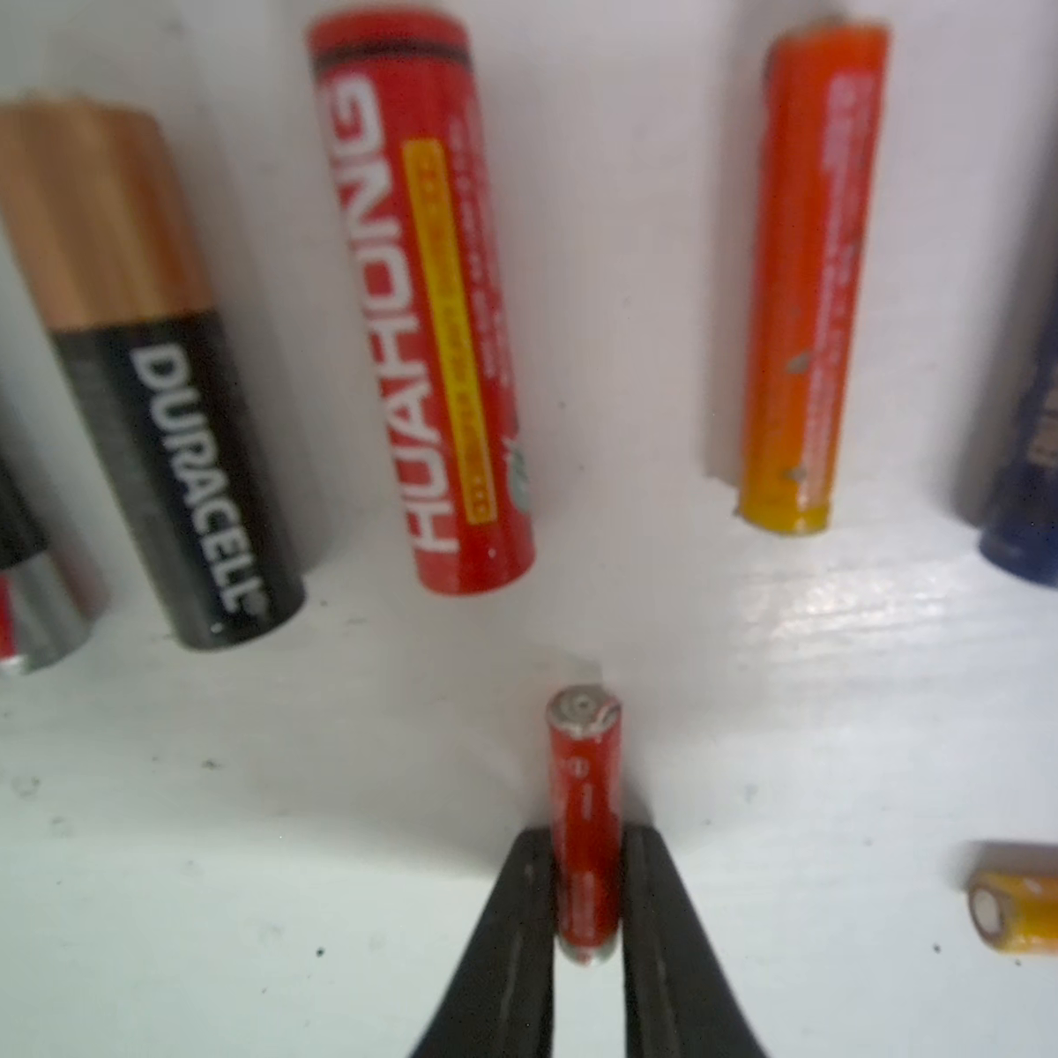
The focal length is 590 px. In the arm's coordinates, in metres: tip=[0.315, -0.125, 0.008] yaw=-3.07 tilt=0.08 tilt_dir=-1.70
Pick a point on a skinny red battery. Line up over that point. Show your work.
Skinny red battery: at (584, 796)
Spot straight below the gripper: (596, 858)
Gap right in the picture ≈ -0.002 m
Gap up in the picture ≈ 0.019 m
Picture right, in the arm's axes = (cos(yaw), sin(yaw)) = (cos(-3.07), sin(-3.07)) = (-0.997, -0.072)
Picture up, in the arm's axes = (-sin(yaw), cos(yaw)) = (0.072, -0.997)
Move = gap right × picture right + gap up × picture up = -0.002 × (-0.997, -0.072) + 0.019 × (0.072, -0.997) = (0.003, -0.019) m
New position = tip + move = (0.315, -0.125) + (0.003, -0.019) = (0.318, -0.144) m
Length of the move = √(0.003² + (-0.019)²) = 0.019 m
Lined up before moving (within 0.02 m)? 0.019 < 0.02, so yes
